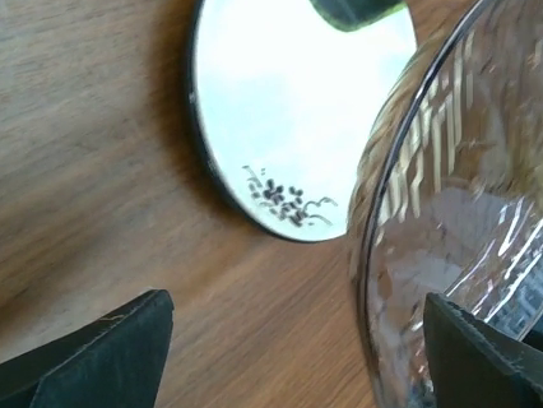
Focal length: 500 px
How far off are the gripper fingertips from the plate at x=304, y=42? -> 147 millimeters in a straight line.
